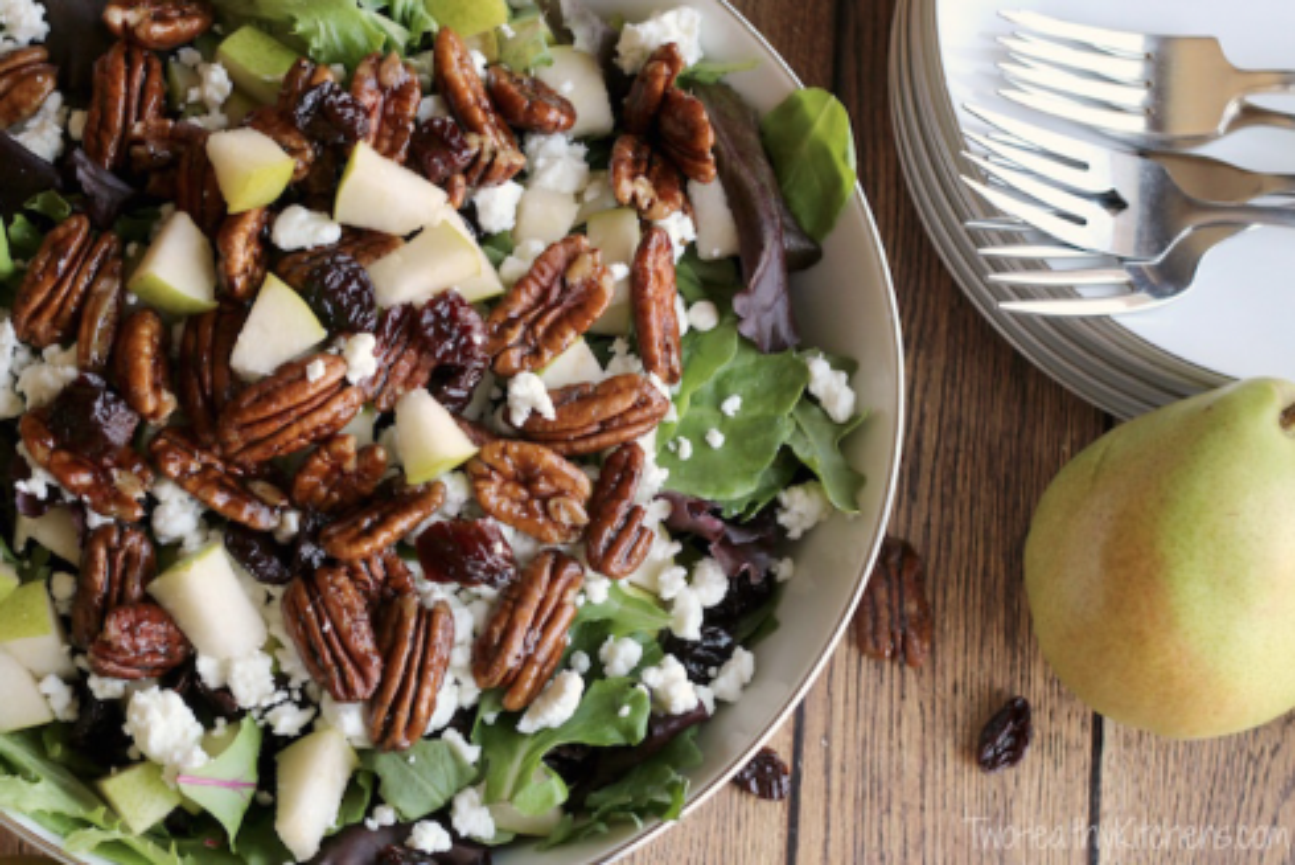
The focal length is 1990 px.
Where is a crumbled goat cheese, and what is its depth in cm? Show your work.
Pixel: (165, 728)
Opposite edges: (133, 694), (199, 765)
Size in the image = sqrt((199 - 133)^2 + (765 - 694)^2) = 97 px
True size ≈ 1.9 cm
Distance from the camera = focal length * true size / size in the image = 1990 * 1.9 / 97 = 39.0 cm
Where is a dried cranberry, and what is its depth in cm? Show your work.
Pixel: (466, 554)
Opposite edges: (418, 543), (516, 564)
Size in the image = sqrt((516 - 418)^2 + (564 - 543)^2) = 100 px
True size ≈ 2.0 cm
Distance from the camera = focal length * true size / size in the image = 1990 * 2.0 / 100 = 39.8 cm
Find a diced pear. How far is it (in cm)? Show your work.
Pixel: (210, 604)
Opposite edges: (178, 562), (249, 652)
Size in the image = sqrt((249 - 178)^2 + (652 - 562)^2) = 115 px
True size ≈ 2.3 cm
Distance from the camera = focal length * true size / size in the image = 1990 * 2.3 / 115 = 39.8 cm
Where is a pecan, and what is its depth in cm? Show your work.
Pixel: (529, 630)
Opposite edges: (503, 702), (564, 554)
Size in the image = sqrt((564 - 503)^2 + (702 - 554)^2) = 160 px
True size ≈ 3.3 cm
Distance from the camera = focal length * true size / size in the image = 1990 * 3.3 / 160 = 41.0 cm
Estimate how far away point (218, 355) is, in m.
0.402
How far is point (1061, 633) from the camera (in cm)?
45.2
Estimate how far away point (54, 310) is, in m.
0.403
